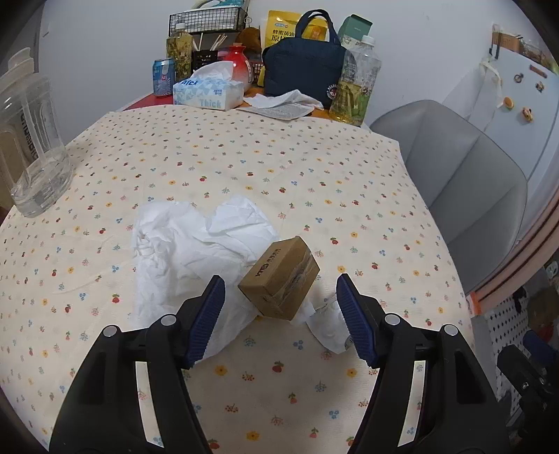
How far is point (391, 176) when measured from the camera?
1.031 feet

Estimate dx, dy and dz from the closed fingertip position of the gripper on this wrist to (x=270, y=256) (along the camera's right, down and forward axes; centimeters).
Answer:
(-0.5, -1.4, 0.4)

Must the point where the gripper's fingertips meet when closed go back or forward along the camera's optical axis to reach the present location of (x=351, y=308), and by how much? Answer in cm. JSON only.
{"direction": "back", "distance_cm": 4.0}

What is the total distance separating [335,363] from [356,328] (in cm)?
6.5

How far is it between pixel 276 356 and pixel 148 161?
268 millimetres

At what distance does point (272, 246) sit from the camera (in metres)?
0.146

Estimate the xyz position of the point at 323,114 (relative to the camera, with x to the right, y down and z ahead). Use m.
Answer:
(0.108, -0.267, 0.473)

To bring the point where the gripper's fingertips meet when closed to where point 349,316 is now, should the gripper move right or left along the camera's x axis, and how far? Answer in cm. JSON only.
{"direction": "right", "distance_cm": 3.4}

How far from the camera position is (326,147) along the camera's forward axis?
0.325 meters

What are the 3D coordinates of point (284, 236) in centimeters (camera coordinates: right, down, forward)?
(0.5, 1.1, 19.2)

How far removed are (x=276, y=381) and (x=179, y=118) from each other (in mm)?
418

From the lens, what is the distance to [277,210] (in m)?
0.213

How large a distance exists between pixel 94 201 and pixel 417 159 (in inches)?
25.57

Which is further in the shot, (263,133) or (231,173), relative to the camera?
(263,133)

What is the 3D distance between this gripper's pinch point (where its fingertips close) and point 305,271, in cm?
1.8

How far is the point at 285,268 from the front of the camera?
123mm

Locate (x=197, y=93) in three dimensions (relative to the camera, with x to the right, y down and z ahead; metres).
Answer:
(-0.164, -0.262, 0.352)

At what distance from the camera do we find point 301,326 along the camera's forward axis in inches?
5.47

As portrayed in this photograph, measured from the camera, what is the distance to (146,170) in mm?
226

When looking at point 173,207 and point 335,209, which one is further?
point 335,209

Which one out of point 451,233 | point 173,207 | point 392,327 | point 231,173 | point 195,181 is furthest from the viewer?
point 451,233

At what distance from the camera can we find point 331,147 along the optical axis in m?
0.331

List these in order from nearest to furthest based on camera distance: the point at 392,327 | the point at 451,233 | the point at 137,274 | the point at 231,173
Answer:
the point at 392,327
the point at 137,274
the point at 231,173
the point at 451,233

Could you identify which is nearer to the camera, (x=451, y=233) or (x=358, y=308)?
(x=358, y=308)

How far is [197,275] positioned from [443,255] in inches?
10.80

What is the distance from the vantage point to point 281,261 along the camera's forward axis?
123 mm

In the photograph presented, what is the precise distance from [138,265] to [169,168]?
147 mm
